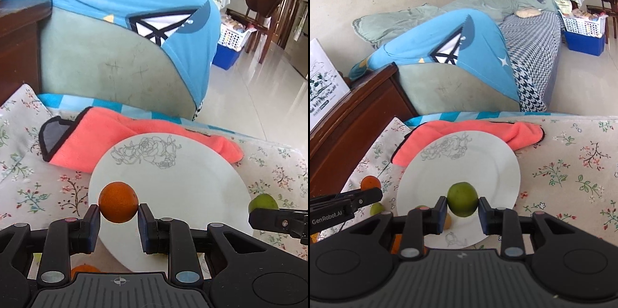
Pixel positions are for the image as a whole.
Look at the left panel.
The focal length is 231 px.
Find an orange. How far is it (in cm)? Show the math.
Pixel: (118, 202)
Endpoints: (110, 182), (125, 222)
Span in the image = sqrt((125 - 110)^2 + (222 - 182)^2) = 43 px
Physical span ≈ 2.7 cm
Depth = focal length * physical span / span in the image = 231 * 2.7 / 43 = 14.5 cm
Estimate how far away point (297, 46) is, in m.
2.371
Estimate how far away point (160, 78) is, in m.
0.386
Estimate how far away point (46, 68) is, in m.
0.420
